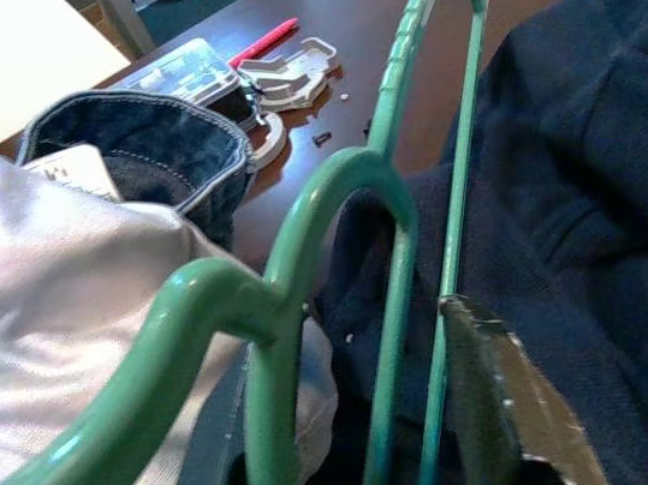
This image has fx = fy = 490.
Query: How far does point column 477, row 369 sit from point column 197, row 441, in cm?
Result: 4.6 cm
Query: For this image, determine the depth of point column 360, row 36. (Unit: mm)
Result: 448 mm
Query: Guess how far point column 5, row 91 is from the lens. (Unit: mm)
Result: 832 mm
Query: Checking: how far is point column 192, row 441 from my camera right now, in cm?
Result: 7.2 cm
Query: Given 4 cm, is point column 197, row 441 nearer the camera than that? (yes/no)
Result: no
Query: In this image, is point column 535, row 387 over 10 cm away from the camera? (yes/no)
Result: no
